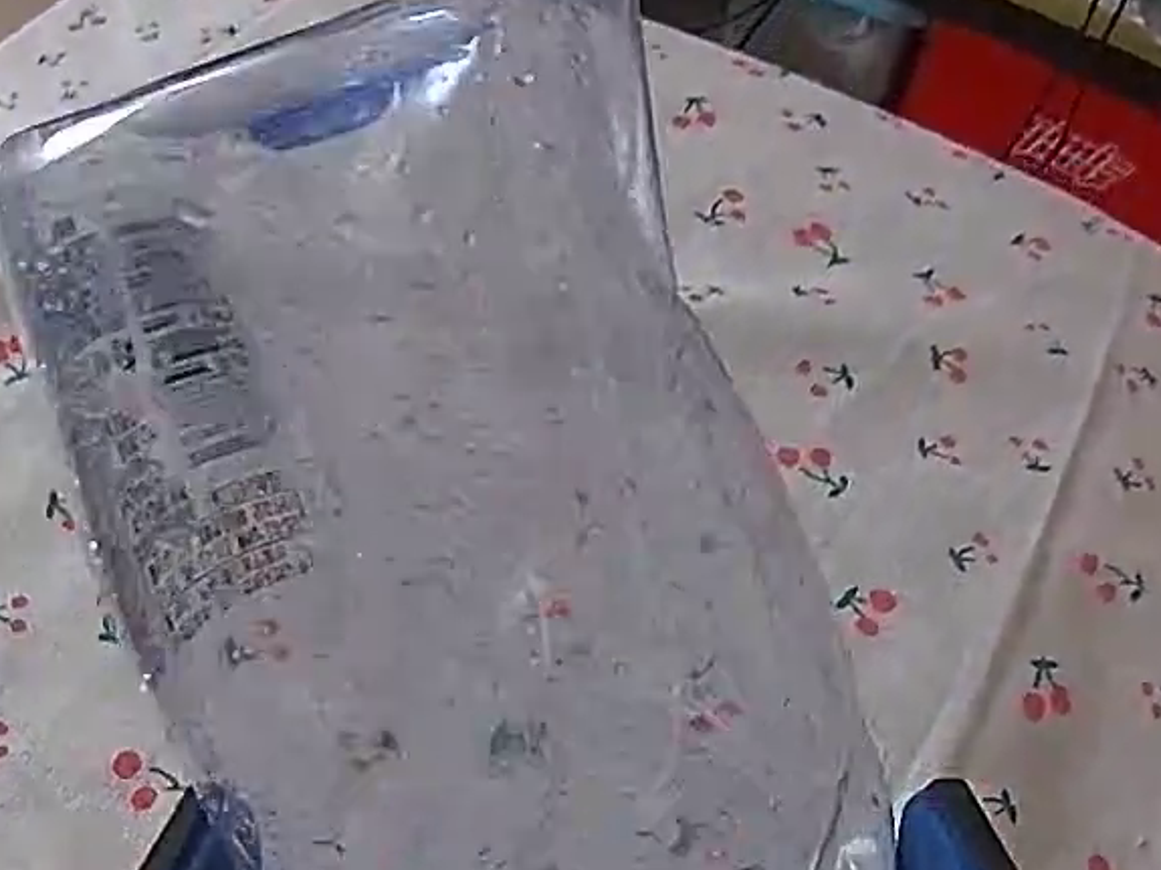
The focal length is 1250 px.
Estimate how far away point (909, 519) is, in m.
0.284
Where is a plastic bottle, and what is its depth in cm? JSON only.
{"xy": [441, 525], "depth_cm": 10.1}
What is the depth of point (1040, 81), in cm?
83.1
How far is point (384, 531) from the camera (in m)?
0.101
